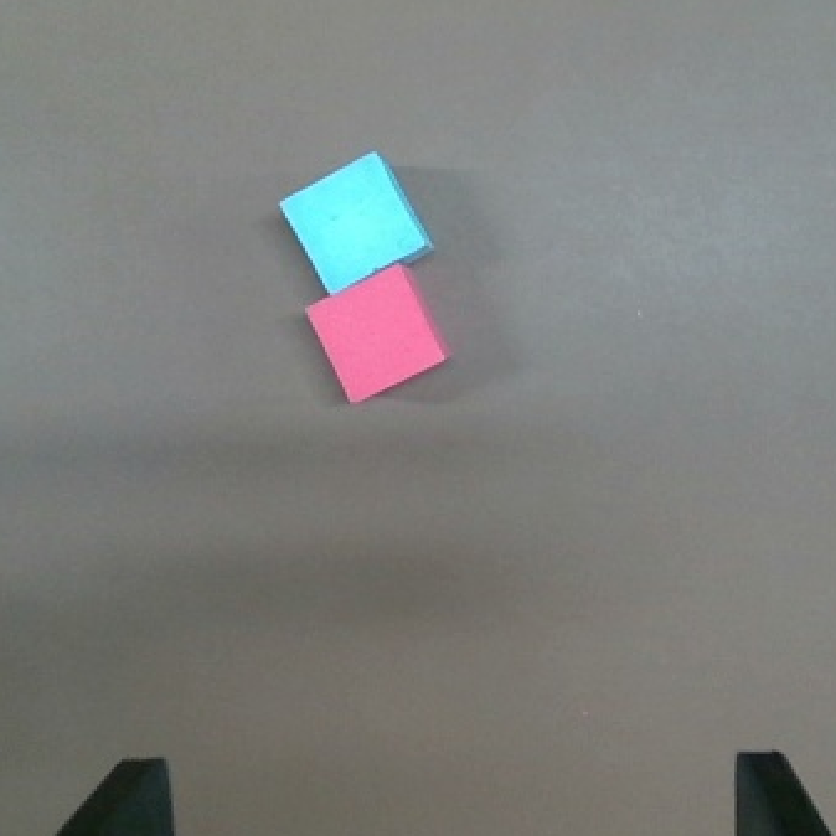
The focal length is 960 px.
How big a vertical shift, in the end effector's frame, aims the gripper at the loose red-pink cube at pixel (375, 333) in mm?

63 mm up

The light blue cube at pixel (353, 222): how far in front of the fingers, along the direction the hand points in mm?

approximately 382 mm

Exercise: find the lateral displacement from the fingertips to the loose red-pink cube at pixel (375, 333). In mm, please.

66 mm left

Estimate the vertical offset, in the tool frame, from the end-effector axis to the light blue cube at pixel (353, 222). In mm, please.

124 mm up

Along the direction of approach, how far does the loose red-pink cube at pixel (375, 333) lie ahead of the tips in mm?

approximately 382 mm

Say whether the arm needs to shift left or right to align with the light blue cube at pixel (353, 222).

left

